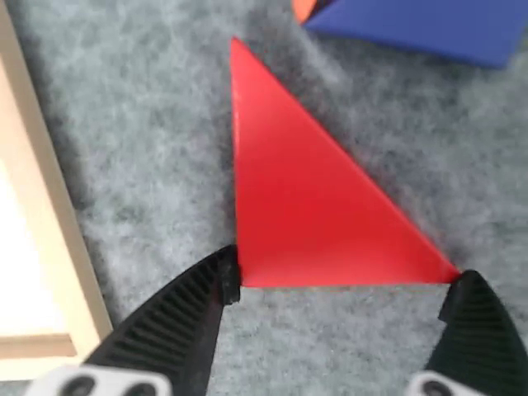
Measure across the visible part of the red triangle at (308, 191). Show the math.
Actual size ≈ 4.3 cm
Edge pixels: (238, 257), (347, 155)
Size in the image = √((347 - 238)² + (257 - 155)²) = 149 px
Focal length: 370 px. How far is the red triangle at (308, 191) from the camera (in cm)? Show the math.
Depth = focal length · actual size / size in the image = 370 · 4.3 / 149 = 10.7 cm
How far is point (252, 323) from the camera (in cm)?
13.1
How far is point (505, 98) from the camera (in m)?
0.097
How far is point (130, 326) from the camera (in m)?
0.086
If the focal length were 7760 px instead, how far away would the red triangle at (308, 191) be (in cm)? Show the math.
Depth = focal length · actual size / size in the image = 7760 · 4.3 / 149 = 223.9 cm
